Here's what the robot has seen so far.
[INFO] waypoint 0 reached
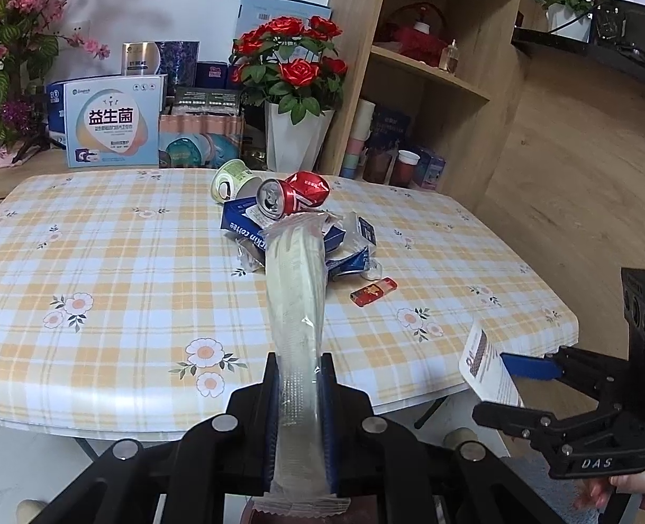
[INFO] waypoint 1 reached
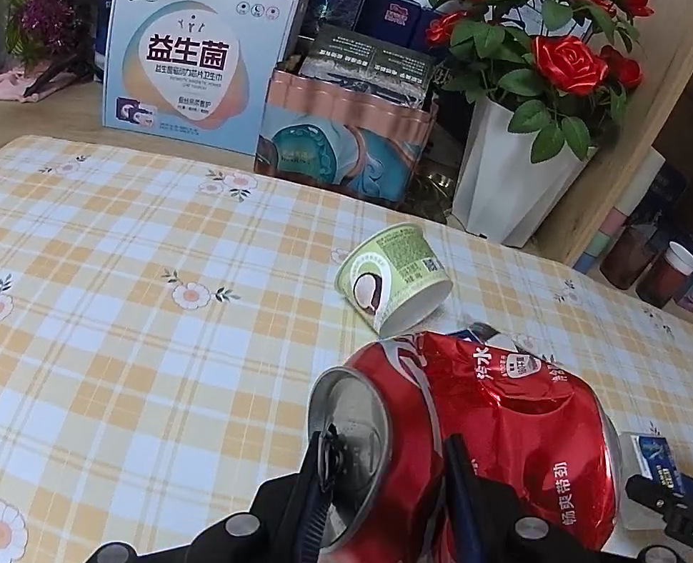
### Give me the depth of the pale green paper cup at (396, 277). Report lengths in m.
From where the picture was taken, the pale green paper cup at (396, 277) is about 0.312m away.

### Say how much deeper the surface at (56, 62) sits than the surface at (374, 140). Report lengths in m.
The distance from the camera to the surface at (56, 62) exceeds that to the surface at (374, 140) by 0.149m.

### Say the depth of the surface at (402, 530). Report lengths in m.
The depth of the surface at (402, 530) is 0.092m.

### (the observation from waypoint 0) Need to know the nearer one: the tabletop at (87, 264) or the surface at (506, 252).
In the depth comparison of the tabletop at (87, 264) and the surface at (506, 252), the closer one is the tabletop at (87, 264).

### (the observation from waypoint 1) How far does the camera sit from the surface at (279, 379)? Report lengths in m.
The camera is separated from the surface at (279, 379) by 0.297m.

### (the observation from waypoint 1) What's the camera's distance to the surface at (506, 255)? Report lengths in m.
From the lens, the surface at (506, 255) is about 0.527m away.

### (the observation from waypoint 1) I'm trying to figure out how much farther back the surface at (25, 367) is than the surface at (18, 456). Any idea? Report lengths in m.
The additional distance from the camera to the surface at (25, 367), beyond the surface at (18, 456), is 0.045m.

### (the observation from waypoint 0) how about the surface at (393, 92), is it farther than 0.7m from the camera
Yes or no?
Yes.

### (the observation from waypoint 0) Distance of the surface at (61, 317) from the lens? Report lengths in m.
Judging by eye, the surface at (61, 317) is 0.277m from the camera.

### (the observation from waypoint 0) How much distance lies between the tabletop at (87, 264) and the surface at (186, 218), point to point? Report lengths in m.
Going straight from the tabletop at (87, 264) to the surface at (186, 218) covers 0.189m.

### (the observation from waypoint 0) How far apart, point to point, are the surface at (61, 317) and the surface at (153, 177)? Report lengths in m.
The surface at (61, 317) and the surface at (153, 177) sit about 0.413m from each other.

